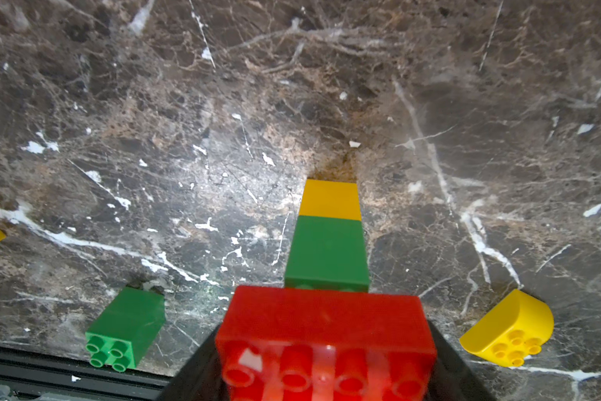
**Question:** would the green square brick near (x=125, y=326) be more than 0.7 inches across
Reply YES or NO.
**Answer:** YES.

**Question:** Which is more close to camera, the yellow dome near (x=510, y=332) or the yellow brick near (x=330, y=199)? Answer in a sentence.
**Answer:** Looking at the yellow dome near (x=510, y=332) and the yellow brick near (x=330, y=199), what sits nearer the lens is the yellow brick.

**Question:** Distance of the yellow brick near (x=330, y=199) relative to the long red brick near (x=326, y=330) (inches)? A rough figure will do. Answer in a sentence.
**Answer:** distance from the long red brick near (x=326, y=330) to the yellow brick near (x=330, y=199) is roughly 3 inches

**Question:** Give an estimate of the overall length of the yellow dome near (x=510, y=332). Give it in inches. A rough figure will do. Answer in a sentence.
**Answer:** The object referred to as the yellow dome near (x=510, y=332) is roughly 2 inches long.

